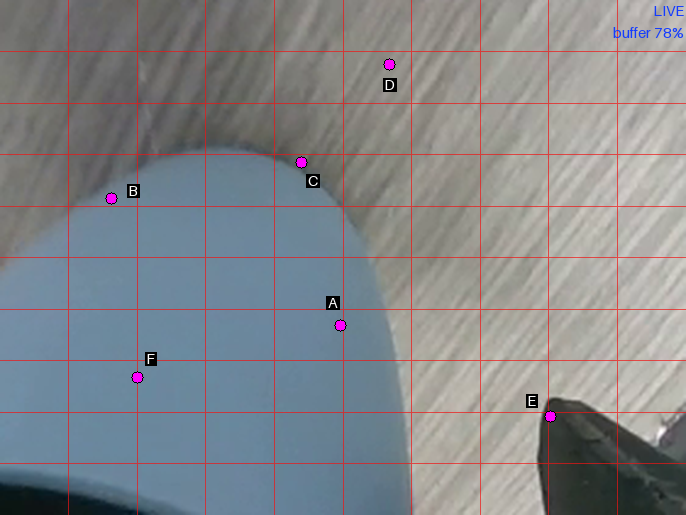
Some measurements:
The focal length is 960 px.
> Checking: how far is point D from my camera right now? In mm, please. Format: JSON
{"estimate_mm": 178}
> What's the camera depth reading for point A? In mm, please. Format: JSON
{"estimate_mm": 133}
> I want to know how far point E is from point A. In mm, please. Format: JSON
{"estimate_mm": 36}
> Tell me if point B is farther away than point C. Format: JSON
{"estimate": false}
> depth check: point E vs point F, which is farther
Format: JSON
{"estimate": "point E"}
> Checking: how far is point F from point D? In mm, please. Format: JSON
{"estimate_mm": 97}
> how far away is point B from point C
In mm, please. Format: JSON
{"estimate_mm": 43}
